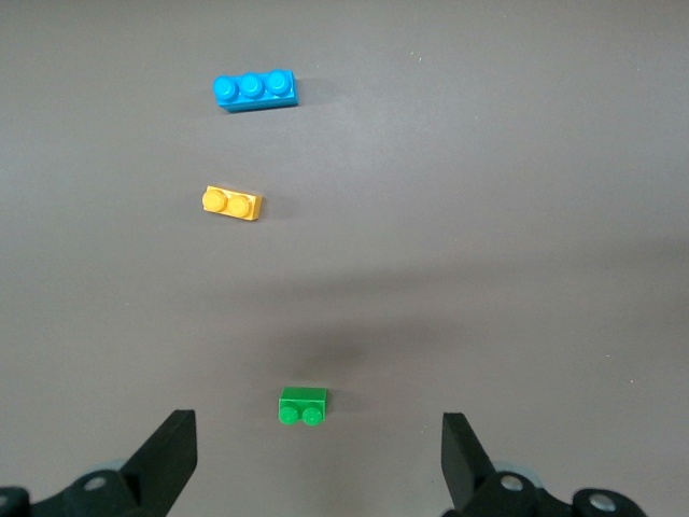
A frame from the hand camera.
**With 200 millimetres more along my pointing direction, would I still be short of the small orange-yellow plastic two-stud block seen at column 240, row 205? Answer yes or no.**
Yes

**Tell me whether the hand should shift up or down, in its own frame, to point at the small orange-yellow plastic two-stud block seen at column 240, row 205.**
Up

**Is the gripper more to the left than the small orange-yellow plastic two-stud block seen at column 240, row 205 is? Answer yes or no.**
No

